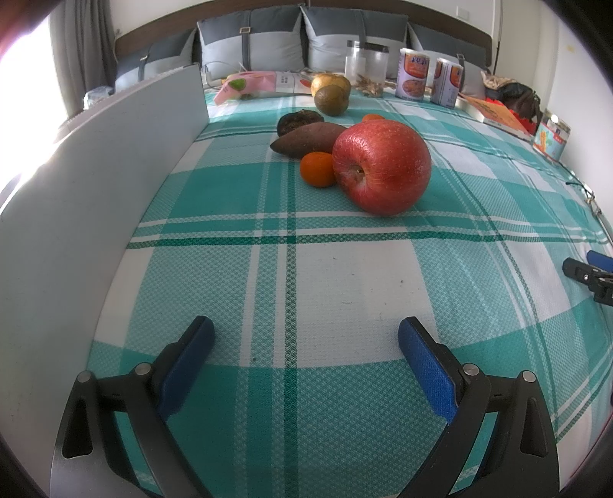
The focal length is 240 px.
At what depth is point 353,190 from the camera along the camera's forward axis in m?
0.151

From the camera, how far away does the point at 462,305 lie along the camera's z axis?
0.115 metres

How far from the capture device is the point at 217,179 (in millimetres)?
195

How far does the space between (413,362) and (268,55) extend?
1.279 metres

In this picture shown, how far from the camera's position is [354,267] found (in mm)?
135

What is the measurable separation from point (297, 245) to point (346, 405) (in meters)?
0.096

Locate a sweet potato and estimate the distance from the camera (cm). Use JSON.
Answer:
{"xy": [308, 140], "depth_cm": 18.6}

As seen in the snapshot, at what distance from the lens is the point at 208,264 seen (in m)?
0.138

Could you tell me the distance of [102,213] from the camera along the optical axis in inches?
4.67

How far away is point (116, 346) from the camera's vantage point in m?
0.101

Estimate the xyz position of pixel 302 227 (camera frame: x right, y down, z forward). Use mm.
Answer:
(-1, -17, 156)

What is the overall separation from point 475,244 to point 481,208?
55mm

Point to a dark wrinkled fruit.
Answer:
(300,121)

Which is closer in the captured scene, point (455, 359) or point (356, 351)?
point (455, 359)

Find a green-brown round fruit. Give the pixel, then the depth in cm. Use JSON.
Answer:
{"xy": [331, 100], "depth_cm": 26.9}

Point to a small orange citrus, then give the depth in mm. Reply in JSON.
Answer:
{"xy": [317, 169], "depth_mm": 169}

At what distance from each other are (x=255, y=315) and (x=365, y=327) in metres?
0.056

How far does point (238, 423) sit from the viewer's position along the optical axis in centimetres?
8.3

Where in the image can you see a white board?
(96, 192)

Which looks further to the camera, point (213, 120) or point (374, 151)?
point (213, 120)

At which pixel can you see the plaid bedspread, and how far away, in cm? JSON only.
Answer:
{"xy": [345, 291], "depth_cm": 12.6}

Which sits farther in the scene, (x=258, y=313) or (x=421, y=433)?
(x=258, y=313)

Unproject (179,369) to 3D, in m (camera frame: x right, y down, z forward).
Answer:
(-0.045, 0.042, 0.070)
